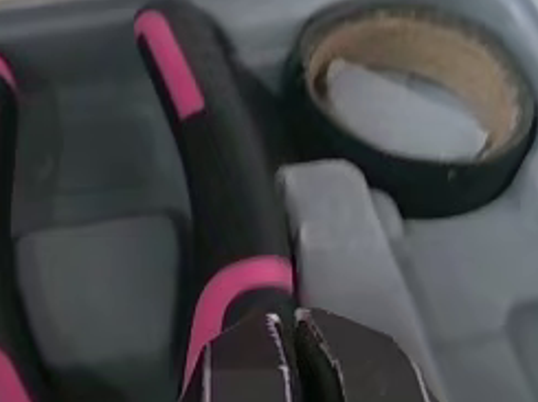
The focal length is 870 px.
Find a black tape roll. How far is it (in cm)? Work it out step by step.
Pixel: (391, 38)
Edges: (306, 110), (534, 110)
Apparent size = 534 - 306 = 228 px
True size ~ 3.8 cm
Distance = focal length * true size / apparent size = 870 * 3.8 / 228 = 14.5 cm
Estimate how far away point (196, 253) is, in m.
0.12
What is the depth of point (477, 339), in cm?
12.8
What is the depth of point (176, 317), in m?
0.13
